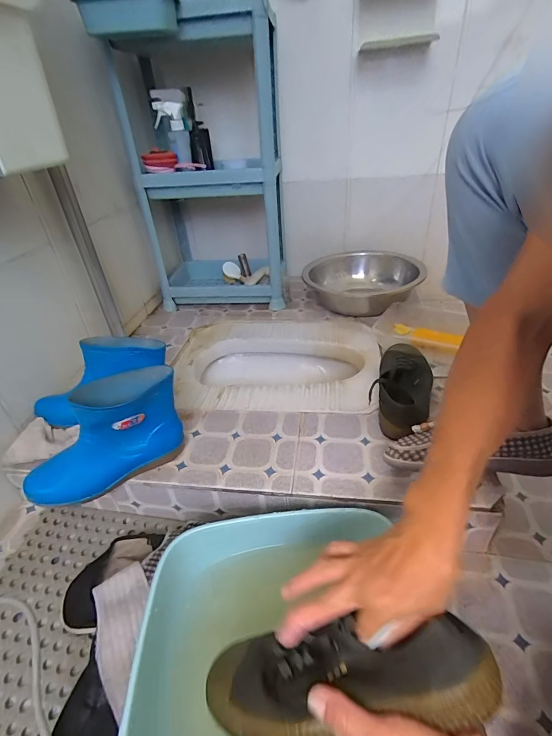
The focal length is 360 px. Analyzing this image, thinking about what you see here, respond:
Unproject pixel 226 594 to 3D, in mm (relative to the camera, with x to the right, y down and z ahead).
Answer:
(-63, 291, 460)

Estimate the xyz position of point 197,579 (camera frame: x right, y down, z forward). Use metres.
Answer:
(-0.100, 0.268, 0.453)

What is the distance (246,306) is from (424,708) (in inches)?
37.12

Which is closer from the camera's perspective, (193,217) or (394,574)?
(394,574)

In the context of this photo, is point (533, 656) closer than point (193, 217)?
Yes

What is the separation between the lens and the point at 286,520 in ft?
1.593

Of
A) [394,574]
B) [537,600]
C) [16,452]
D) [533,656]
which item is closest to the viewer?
[394,574]

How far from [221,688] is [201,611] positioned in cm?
12.3

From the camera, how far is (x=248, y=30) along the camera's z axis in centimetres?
84.9

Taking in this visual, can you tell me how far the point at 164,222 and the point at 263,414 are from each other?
0.783 meters

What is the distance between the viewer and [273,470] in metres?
0.571

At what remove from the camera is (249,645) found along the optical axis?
364mm

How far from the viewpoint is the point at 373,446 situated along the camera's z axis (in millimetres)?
592

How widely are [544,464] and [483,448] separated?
0.272 meters

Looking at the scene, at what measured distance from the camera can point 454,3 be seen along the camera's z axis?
808 mm

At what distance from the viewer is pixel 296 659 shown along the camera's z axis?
1.074 feet

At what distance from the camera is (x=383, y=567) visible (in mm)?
305

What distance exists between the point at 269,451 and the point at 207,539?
0.589 feet

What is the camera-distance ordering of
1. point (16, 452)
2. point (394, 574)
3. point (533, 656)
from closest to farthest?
1. point (394, 574)
2. point (533, 656)
3. point (16, 452)

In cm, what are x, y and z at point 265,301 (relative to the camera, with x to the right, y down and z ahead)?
(-3.2, -19.7, 105.7)

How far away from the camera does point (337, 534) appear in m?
0.483

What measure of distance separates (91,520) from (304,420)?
41.9 cm

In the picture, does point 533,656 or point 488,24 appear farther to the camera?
point 488,24
